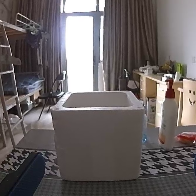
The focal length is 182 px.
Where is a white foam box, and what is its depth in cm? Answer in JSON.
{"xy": [99, 134], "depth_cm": 32.4}
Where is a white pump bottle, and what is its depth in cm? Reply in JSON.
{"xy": [167, 120], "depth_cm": 48.0}
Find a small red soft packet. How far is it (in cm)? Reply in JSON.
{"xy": [189, 138], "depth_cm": 51.5}
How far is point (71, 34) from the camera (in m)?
3.72
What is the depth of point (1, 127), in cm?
176.7
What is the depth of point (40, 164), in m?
0.10
